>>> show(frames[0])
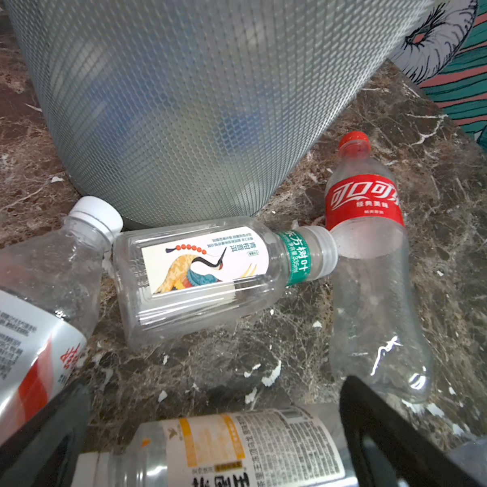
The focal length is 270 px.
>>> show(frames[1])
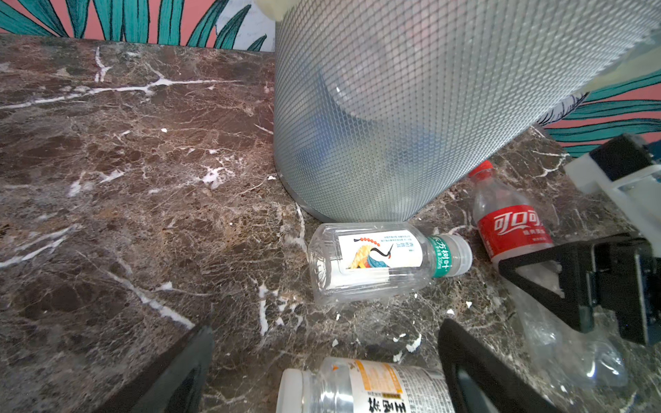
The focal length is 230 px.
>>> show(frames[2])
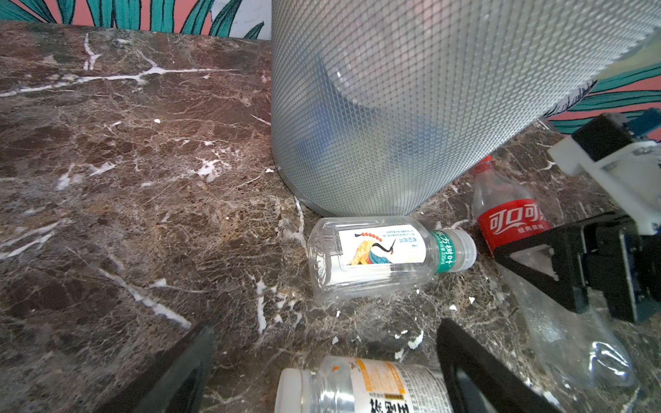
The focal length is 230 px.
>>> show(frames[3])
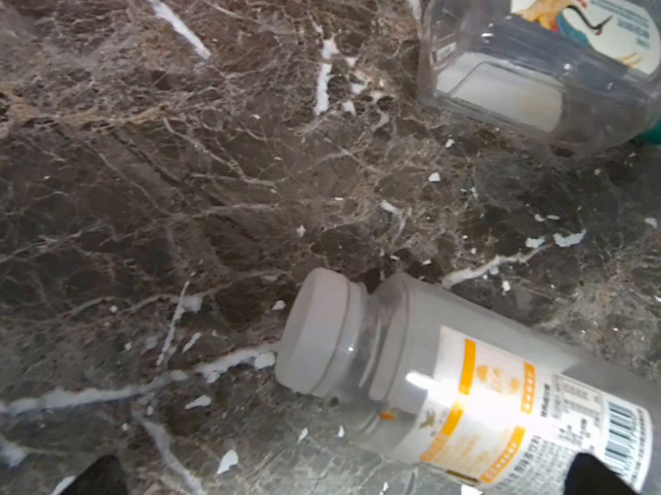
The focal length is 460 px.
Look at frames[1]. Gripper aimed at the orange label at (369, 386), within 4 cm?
no
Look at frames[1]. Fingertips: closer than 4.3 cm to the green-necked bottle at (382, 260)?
no
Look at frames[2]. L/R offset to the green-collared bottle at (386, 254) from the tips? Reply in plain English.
The arm's lateral step to align the jaws with the green-collared bottle at (386, 254) is 5.2 cm right.
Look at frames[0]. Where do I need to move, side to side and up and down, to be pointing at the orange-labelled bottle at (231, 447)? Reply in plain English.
Before approaching the orange-labelled bottle at (231, 447), the arm must first move 1.0 cm right and 5.2 cm down.
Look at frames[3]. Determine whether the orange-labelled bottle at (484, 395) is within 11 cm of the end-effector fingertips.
yes
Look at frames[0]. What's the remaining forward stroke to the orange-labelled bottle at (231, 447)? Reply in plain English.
Projected onto the approach axis, the distance from the fingertips to the orange-labelled bottle at (231, 447) comes to 1.1 cm.
